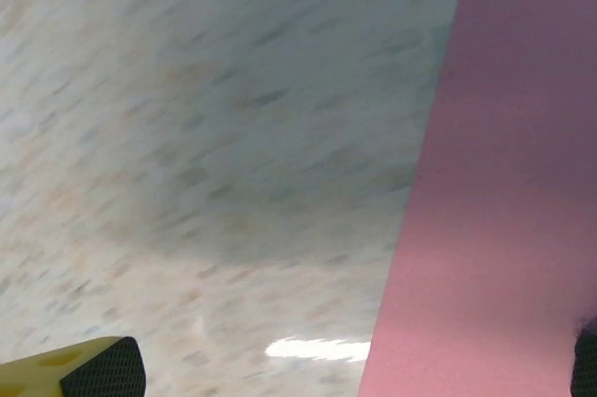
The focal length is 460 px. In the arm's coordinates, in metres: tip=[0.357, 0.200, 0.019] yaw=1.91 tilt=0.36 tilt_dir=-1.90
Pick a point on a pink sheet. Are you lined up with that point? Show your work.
Pink sheet: at (548, 210)
Spot straight below the gripper: (374, 330)
Gap right in the image ≈ 0.034 m
Gap up in the image ≈ 0.031 m
Image right, in the arm's axes = (cos(yaw), sin(yaw)) = (cos(1.91), sin(1.91)) = (-0.333, 0.943)
Image up, in the arm's axes = (-sin(yaw), cos(yaw)) = (-0.943, -0.333)
Move = gap right × image right + gap up × image up = 0.034 × (-0.333, 0.943) + 0.031 × (-0.943, -0.333) = (-0.041, 0.022) m
Target = tip + move = (0.357, 0.200) + (-0.041, 0.022) = (0.316, 0.222) m
Length of the move = √((-0.041)² + 0.022²) = 0.047 m
Lined up (within 0.02 m)? 0.047 ≥ 0.02, so no
